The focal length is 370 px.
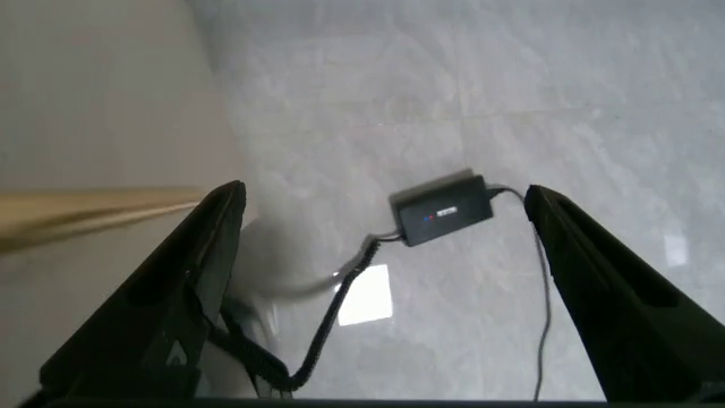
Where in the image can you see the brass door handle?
(90, 215)

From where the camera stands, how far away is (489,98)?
2.777ft

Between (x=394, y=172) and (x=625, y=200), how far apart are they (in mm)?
595

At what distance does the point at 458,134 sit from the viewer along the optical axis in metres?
0.836

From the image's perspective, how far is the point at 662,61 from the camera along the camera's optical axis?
0.904 meters

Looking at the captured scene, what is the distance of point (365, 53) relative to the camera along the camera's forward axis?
0.790 m

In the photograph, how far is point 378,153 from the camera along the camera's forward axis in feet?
2.649

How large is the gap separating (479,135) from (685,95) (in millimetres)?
555

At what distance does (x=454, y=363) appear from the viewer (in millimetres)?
884

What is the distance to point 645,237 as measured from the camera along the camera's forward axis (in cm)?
93.9

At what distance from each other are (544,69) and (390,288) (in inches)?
24.59

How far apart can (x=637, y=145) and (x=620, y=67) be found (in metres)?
0.195

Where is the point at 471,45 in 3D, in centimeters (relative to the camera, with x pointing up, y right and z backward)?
(35.3, 24.7, -83.3)

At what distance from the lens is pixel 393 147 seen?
81.3cm

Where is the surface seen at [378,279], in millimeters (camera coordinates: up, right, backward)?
(-169, 38, -822)

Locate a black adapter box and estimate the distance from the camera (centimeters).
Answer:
[440,210], 78.1 centimeters
